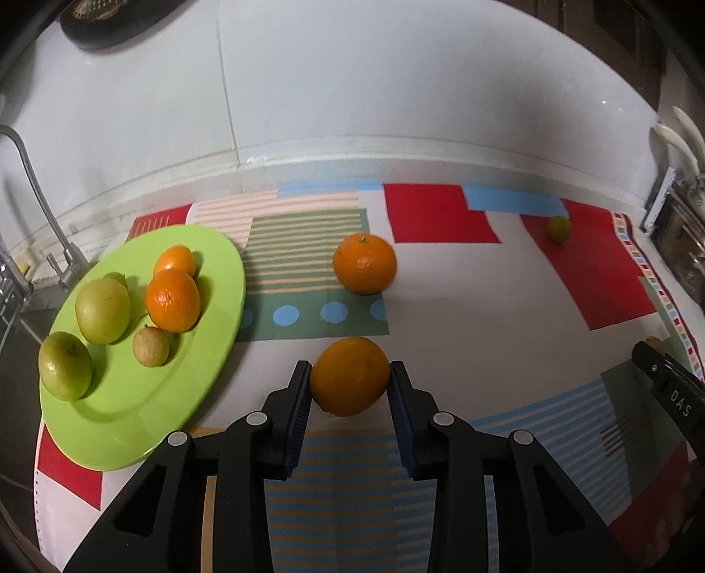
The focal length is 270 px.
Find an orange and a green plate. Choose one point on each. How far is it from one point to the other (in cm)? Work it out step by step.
Orange: at (351, 373), depth ≈ 9.9 cm
Green plate: at (133, 404), depth ≈ 11.8 cm
Gap across the image ≈ 13.9 cm
Depth gap = 11.8 - 9.9 = 1.9 cm
Straight-line distance = sqrt(gap across the image^2 + depth gap^2) = sqrt(13.9^2 + 1.9^2) = 14.0 cm
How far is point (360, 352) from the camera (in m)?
0.10
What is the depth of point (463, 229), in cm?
22.6
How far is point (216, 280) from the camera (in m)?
0.17
